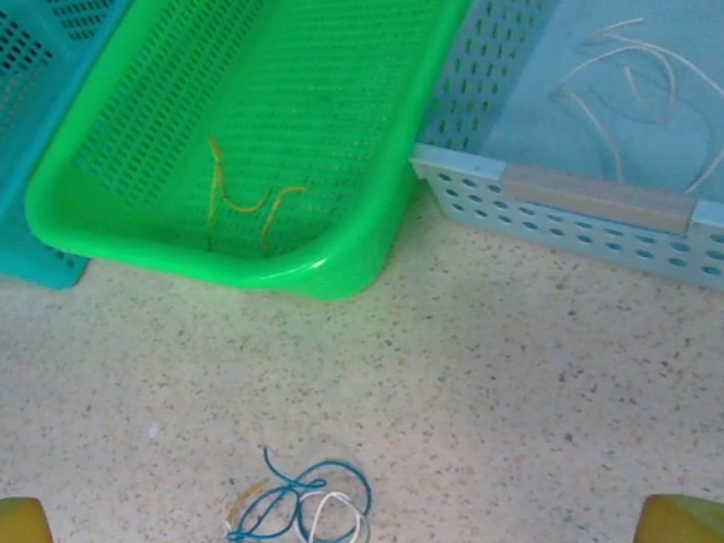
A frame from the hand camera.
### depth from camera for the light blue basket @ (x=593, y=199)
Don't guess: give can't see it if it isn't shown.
Approximately 25.6cm.

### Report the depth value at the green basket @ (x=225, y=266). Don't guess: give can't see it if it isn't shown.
Approximately 28.9cm.

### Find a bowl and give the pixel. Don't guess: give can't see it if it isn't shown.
can't see it

